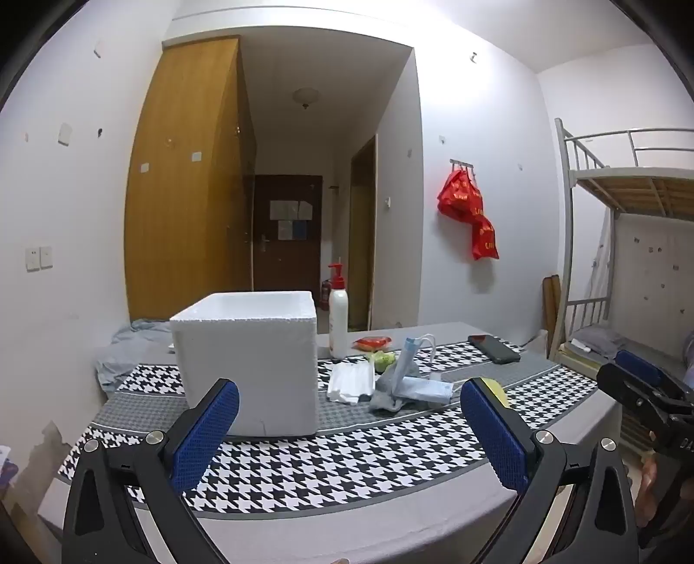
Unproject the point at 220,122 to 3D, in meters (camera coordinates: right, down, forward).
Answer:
(-0.807, -1.123, 1.256)

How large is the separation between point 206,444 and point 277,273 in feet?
13.177

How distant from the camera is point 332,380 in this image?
445 mm

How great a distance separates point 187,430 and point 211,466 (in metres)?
0.246

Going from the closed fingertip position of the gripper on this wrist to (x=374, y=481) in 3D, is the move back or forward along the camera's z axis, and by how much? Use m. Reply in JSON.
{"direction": "forward", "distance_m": 0.108}

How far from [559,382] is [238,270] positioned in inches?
107.56

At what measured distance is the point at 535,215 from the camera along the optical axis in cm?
177.9

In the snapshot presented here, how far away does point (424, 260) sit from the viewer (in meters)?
1.571

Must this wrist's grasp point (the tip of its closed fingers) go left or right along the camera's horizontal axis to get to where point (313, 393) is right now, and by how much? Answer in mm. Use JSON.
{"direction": "left", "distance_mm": 42}

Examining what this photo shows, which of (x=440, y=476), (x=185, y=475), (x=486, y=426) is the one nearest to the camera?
(x=185, y=475)

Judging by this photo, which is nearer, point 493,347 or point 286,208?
point 493,347

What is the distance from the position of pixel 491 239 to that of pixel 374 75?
5.724ft

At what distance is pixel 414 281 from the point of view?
1.678m

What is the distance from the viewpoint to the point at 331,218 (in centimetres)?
395.5

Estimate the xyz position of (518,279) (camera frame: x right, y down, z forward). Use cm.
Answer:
(136.1, -18.2, 183.3)

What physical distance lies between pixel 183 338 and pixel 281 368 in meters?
0.119

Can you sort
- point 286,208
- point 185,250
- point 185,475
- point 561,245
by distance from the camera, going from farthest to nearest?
point 286,208
point 561,245
point 185,250
point 185,475

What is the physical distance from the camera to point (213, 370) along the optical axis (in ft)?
0.891

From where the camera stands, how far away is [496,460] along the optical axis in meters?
0.071

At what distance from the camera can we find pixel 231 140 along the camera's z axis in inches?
65.58

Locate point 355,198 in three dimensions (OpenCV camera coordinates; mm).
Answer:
(78, -1175, 2896)

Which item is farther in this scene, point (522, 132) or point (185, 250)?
point (522, 132)

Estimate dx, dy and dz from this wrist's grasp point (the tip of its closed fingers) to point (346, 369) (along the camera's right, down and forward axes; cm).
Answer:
(-0.5, 9.2, 35.6)

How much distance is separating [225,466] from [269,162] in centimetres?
416.0

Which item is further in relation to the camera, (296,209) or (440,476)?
(296,209)

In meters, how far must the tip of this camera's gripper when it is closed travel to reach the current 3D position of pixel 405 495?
0.194

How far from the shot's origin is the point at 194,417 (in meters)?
0.076
